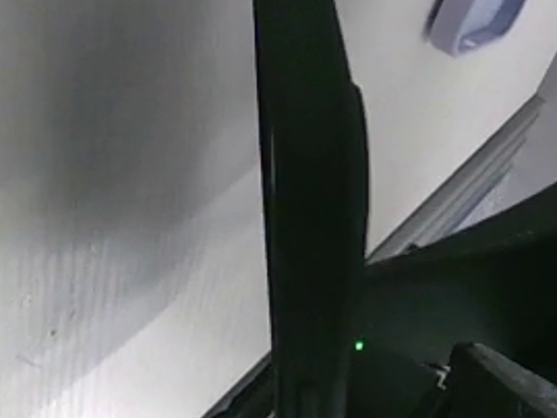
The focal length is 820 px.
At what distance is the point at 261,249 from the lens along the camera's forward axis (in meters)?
0.308

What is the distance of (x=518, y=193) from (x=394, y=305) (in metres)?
0.539

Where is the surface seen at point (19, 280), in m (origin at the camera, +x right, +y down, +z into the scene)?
(-0.058, 0.016, 0.179)

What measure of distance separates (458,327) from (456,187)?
1.126ft

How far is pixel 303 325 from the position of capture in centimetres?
12.1

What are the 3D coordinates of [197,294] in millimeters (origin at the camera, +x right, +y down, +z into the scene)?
(-28, 30, 277)

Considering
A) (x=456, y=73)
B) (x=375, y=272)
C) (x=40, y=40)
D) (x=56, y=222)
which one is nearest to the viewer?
(x=40, y=40)

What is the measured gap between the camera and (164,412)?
318mm

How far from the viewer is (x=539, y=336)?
24.5 centimetres

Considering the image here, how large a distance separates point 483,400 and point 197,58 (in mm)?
104

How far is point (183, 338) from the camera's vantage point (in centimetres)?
28.7

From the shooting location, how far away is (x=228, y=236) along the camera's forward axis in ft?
0.892

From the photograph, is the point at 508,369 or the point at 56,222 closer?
the point at 508,369

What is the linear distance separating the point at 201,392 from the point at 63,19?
0.754 feet

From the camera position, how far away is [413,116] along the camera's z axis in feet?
1.253

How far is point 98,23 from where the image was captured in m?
0.154

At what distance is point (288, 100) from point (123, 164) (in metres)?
0.087

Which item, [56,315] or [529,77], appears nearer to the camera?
[56,315]

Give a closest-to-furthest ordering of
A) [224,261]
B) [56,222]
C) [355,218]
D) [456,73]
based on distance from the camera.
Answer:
[355,218] < [56,222] < [224,261] < [456,73]

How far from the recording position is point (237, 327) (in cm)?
33.6

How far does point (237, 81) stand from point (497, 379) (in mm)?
119

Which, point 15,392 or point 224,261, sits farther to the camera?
point 224,261

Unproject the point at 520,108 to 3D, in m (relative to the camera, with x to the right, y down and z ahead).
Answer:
(0.187, -0.077, 0.648)
